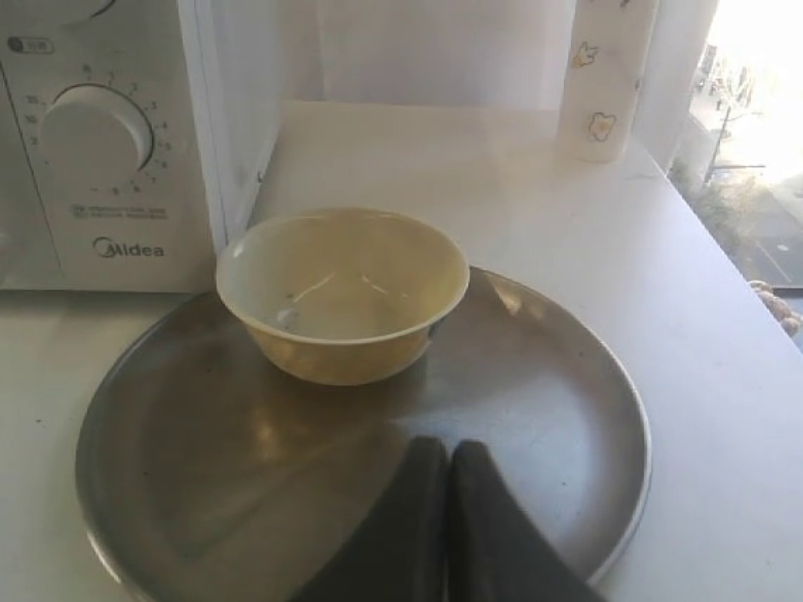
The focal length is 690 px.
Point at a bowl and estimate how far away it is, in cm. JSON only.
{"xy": [341, 294], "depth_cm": 42.1}
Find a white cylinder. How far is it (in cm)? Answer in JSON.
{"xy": [608, 78], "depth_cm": 60.8}
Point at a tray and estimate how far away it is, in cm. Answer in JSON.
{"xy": [213, 480], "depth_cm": 31.7}
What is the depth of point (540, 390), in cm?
38.3
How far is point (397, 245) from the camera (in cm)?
41.6
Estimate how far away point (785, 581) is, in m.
0.301
